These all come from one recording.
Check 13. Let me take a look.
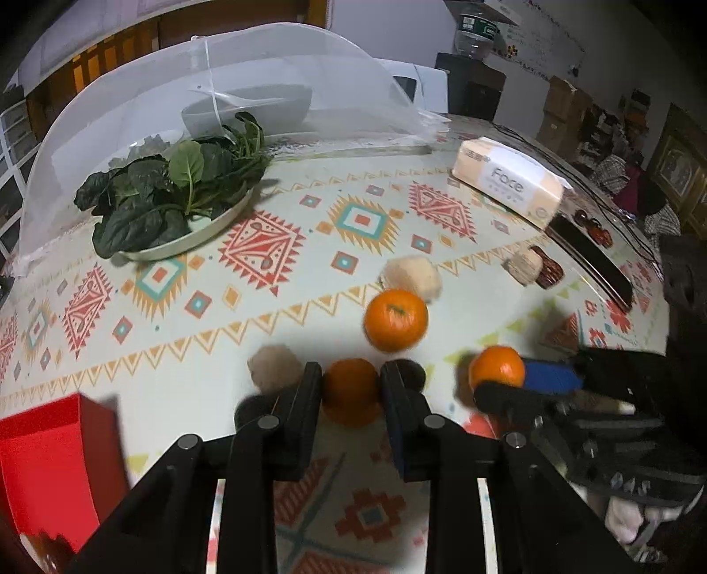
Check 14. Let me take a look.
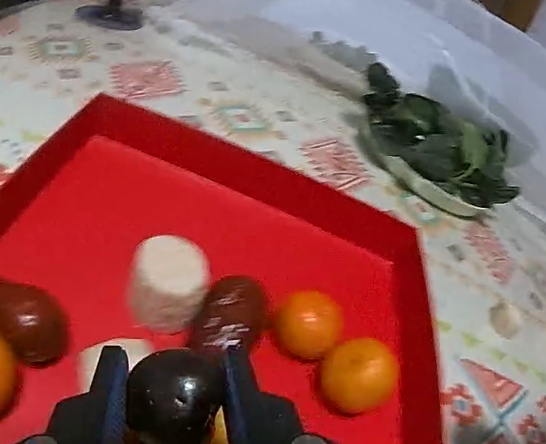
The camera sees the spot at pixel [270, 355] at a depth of 219 millimeters.
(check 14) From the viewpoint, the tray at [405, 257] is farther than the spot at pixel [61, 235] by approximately 92 millimeters.
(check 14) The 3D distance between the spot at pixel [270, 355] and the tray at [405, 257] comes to 135 millimeters.
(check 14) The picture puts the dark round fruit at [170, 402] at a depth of 102 millimeters.
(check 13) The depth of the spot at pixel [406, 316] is 146 millimeters.
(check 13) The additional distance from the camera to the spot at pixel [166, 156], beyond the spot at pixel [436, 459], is 118 millimeters.
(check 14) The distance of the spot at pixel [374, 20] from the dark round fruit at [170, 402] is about 600 millimeters.
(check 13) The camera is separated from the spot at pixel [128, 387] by 128 millimeters.
